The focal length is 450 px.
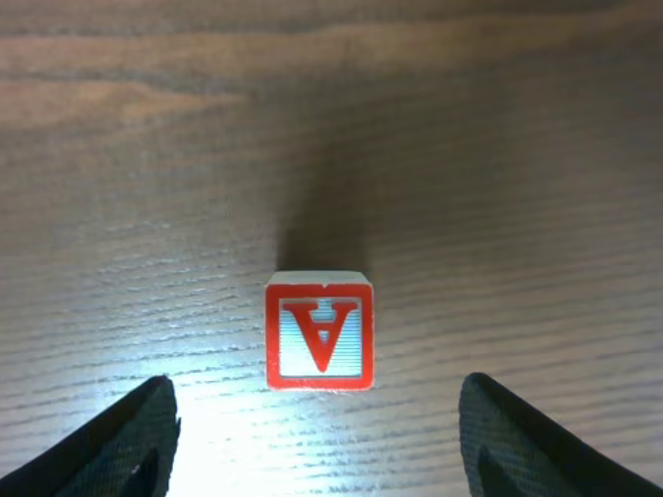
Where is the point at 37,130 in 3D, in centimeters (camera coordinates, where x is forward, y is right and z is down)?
(14.7, -10.0, -4.0)

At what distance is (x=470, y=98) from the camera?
0.151m

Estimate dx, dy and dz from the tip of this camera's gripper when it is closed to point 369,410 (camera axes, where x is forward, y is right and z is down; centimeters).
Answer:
(6.1, 1.7, 2.2)

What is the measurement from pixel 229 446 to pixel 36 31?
0.513 feet

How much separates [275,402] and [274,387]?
3.4 centimetres

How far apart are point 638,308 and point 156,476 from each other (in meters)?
0.158

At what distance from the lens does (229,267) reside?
151 mm

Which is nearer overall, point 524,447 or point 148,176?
point 524,447

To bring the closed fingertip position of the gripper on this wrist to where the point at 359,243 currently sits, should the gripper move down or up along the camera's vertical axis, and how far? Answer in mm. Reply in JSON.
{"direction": "up", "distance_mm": 36}

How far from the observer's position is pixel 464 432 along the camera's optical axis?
0.304ft

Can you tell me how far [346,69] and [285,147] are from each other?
0.033 meters

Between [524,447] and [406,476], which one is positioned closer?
[524,447]

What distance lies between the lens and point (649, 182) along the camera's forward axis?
0.507 ft

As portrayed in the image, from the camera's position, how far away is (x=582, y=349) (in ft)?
0.514

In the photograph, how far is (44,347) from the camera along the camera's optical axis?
15.0cm

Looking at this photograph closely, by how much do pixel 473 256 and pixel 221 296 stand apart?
0.086m

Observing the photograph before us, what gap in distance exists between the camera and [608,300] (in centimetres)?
15.6

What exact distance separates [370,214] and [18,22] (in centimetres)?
13.5

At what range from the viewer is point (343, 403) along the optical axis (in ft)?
0.509

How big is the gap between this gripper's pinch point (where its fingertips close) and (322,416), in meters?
0.065

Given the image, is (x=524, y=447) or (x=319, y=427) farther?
(x=319, y=427)

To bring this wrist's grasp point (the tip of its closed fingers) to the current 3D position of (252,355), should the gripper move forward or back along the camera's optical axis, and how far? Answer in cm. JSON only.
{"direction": "forward", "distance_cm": 5.8}

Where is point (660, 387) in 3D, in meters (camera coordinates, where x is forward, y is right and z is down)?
(0.158, 0.113, 0.048)

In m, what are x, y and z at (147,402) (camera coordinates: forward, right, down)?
(0.081, -0.034, 0.028)

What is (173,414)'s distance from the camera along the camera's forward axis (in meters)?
0.096
